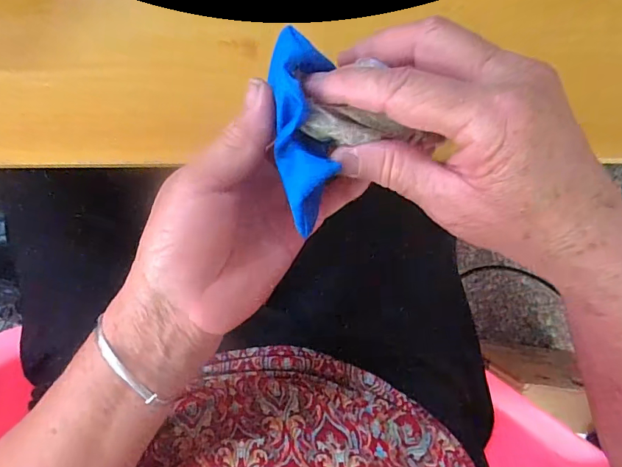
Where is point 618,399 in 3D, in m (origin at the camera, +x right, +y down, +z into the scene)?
(0.151, 0.082, 0.228)

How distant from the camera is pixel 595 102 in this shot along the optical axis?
0.35m

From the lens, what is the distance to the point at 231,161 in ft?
0.64

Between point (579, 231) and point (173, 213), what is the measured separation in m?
0.17

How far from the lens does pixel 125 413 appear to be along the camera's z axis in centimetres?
20.8

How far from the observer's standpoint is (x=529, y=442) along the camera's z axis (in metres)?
0.34

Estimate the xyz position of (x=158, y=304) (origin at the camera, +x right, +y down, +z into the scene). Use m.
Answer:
(-0.072, 0.033, 0.198)

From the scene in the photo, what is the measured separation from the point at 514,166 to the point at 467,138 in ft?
0.07

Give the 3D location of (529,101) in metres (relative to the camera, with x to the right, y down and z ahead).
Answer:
(0.079, -0.048, 0.166)

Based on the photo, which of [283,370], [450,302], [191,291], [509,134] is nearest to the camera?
[509,134]

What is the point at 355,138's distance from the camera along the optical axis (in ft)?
0.66

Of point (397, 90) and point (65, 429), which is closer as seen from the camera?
point (397, 90)

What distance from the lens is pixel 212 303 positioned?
0.671ft

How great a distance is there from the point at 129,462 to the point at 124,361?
0.206 ft

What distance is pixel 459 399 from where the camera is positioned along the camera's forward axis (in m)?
0.38

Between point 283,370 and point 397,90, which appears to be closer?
point 397,90

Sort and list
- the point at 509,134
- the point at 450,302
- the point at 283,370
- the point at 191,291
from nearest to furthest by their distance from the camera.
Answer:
the point at 509,134 < the point at 191,291 < the point at 283,370 < the point at 450,302

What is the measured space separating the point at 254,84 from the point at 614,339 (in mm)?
197

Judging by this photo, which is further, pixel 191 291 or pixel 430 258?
pixel 430 258

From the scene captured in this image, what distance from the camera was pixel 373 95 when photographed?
7.11 inches

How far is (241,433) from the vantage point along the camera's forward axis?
0.914 feet

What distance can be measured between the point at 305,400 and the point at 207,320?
12.5 cm

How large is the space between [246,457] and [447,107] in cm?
22.4
